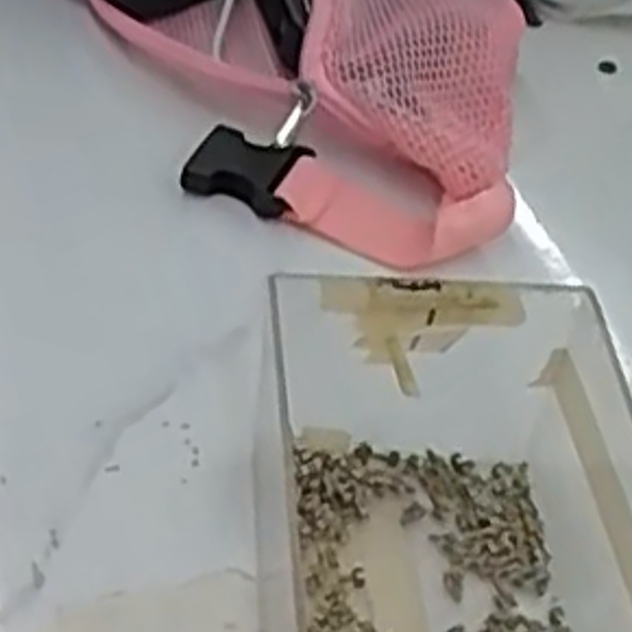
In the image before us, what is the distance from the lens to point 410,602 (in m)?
0.345

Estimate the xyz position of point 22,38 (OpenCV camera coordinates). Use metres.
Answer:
(-0.136, -0.129, 0.560)

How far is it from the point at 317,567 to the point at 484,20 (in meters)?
0.265

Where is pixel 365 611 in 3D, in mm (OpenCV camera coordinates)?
(13, 79, 340)

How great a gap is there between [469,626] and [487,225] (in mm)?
165

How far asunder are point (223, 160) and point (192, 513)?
0.163m

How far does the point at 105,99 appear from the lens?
0.514 m

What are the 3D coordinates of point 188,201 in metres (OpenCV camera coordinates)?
(-0.048, -0.044, 0.466)

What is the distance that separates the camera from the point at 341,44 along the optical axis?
0.490m

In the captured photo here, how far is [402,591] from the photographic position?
34.7 cm

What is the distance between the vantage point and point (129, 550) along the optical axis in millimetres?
349

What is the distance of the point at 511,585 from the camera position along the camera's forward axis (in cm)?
35.3

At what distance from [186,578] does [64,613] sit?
0.115 feet

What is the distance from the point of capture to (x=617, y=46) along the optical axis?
23.26 inches

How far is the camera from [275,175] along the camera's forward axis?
46.9cm

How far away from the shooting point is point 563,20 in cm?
59.7
